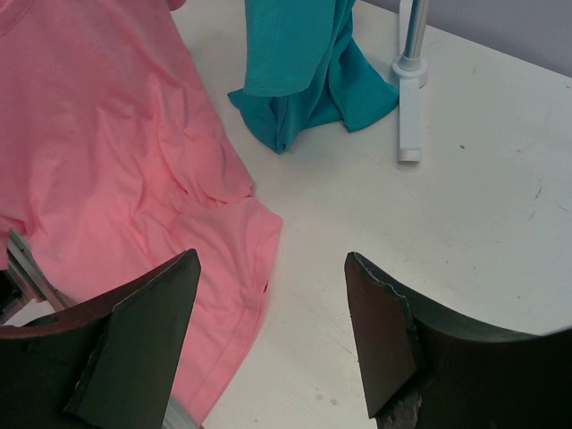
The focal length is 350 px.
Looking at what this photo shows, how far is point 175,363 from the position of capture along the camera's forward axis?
0.122 meters

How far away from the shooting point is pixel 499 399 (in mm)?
52

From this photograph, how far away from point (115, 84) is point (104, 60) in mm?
32

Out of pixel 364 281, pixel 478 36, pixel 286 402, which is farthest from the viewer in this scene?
pixel 478 36

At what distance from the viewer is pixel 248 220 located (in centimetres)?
46.7

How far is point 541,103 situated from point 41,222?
723mm

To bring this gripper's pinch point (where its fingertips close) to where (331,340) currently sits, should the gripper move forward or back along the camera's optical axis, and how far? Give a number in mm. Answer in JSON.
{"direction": "forward", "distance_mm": 237}

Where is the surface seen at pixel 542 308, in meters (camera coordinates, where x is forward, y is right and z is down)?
(0.379, 0.280, 0.097)

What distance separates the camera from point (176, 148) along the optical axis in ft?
1.669

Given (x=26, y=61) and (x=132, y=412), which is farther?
(x=26, y=61)

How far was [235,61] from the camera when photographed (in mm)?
636

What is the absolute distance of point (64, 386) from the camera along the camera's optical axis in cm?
6.1

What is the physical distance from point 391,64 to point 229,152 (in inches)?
11.54

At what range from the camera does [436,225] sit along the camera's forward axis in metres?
0.440

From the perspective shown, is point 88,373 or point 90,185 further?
point 90,185

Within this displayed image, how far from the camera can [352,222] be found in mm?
454

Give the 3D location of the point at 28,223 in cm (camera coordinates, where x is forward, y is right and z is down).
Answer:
(44.3, -33.0, 0.5)

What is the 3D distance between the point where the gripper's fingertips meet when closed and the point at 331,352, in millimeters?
270

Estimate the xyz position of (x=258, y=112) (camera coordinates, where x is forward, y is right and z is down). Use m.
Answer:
(0.538, -0.042, -0.166)

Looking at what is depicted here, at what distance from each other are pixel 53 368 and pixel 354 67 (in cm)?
55.7

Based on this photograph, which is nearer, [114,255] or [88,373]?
[88,373]

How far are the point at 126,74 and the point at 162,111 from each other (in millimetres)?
64

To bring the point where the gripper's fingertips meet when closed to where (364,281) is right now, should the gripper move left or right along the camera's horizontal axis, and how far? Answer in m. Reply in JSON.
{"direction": "right", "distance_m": 0.033}

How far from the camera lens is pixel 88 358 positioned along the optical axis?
0.219 feet

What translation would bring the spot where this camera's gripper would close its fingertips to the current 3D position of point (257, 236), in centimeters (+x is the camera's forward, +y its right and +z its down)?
(30.7, -3.1, 0.5)

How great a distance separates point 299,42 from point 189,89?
0.282 meters

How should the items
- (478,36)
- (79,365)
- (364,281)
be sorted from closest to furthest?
(79,365), (364,281), (478,36)
